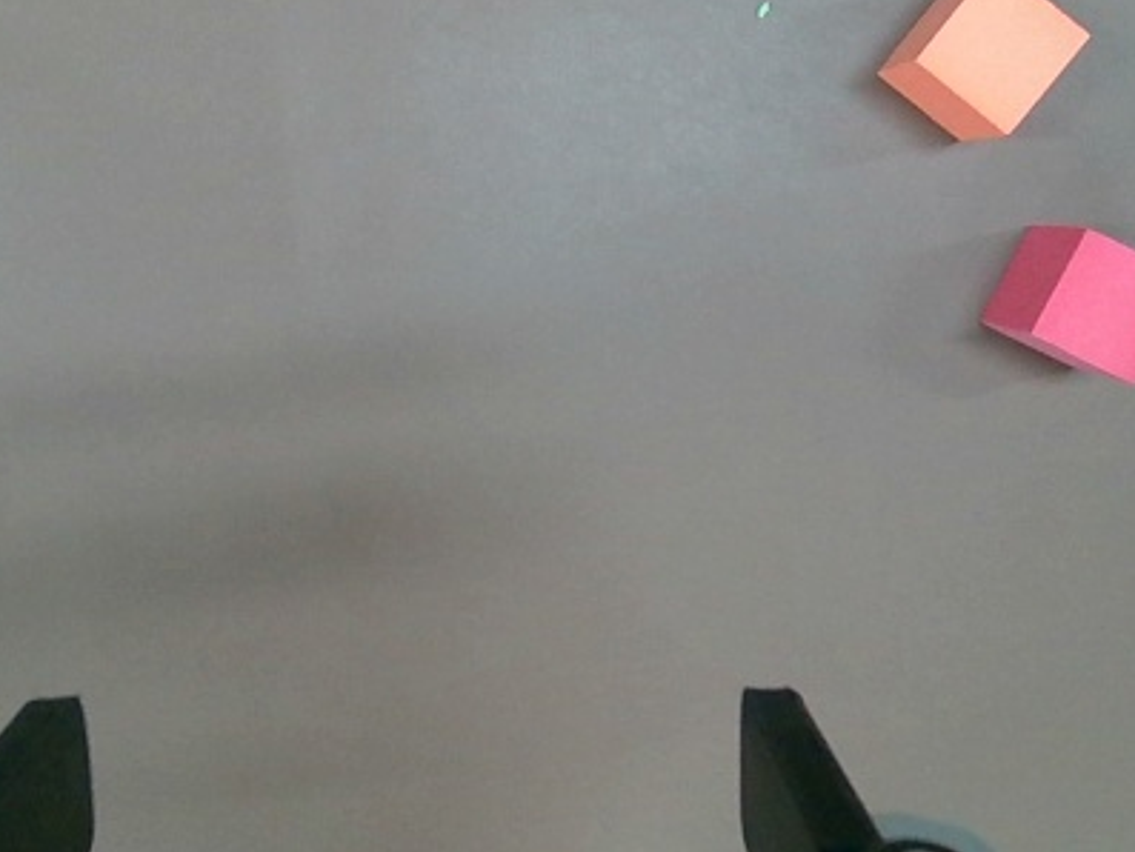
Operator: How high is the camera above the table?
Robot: 60.5 cm
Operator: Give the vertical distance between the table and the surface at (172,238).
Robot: 0.0 cm
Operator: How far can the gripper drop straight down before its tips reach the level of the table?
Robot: 44.8 cm
